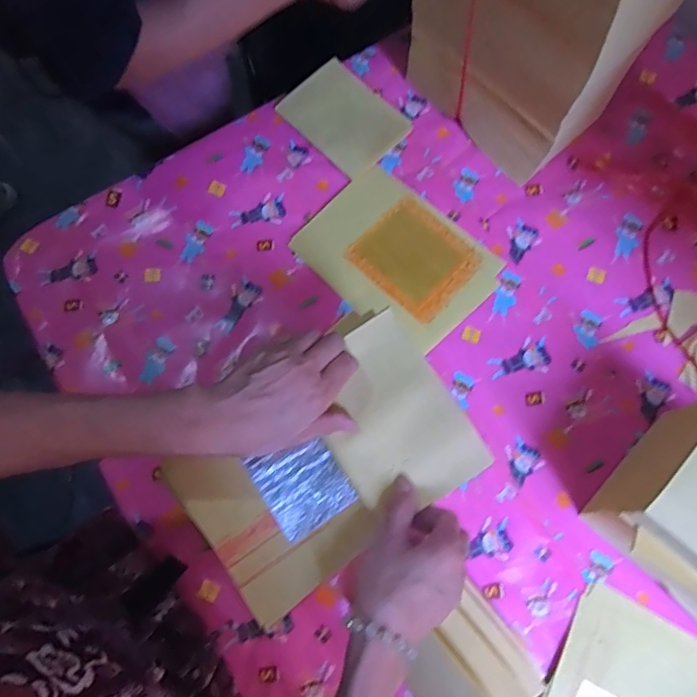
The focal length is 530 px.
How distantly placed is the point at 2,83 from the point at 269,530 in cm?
173.6

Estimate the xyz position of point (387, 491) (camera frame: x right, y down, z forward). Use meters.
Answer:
(0.032, 0.118, 0.436)

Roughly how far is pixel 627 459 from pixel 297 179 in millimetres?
544

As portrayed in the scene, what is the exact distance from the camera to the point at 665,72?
0.73 m

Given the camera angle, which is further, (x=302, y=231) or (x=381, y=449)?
(x=302, y=231)

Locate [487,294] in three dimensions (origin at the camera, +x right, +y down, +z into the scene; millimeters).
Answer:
(177, -68, 671)

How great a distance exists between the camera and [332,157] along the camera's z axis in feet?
2.36

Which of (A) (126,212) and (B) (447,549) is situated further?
(A) (126,212)

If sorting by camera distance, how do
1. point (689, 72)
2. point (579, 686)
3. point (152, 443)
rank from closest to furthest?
point (152, 443)
point (579, 686)
point (689, 72)

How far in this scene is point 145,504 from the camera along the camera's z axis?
608mm

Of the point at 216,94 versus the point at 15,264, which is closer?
the point at 15,264

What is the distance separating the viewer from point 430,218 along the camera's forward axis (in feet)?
2.27

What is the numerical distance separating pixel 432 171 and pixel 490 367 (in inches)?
11.00

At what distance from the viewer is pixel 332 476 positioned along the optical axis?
1.470 ft

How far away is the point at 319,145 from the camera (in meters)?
0.73

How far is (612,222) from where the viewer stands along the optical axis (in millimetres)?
692

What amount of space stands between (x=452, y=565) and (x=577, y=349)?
375mm

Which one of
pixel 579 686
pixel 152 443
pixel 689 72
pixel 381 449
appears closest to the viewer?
pixel 152 443

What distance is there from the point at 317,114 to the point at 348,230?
0.18 metres

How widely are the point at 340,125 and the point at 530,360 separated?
1.324 ft

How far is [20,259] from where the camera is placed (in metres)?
0.69

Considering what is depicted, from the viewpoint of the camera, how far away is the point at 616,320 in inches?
25.89

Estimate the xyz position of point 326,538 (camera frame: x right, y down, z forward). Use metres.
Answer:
(-0.018, 0.157, 0.436)
